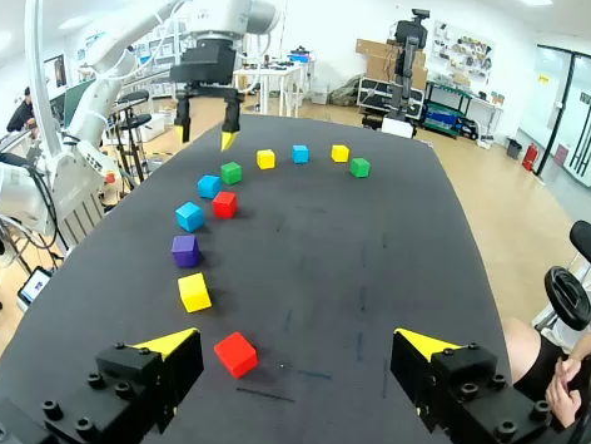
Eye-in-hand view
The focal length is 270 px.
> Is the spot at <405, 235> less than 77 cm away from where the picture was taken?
yes
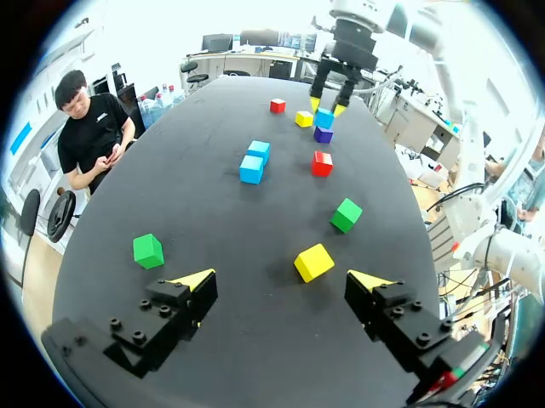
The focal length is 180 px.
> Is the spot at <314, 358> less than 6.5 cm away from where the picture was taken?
no
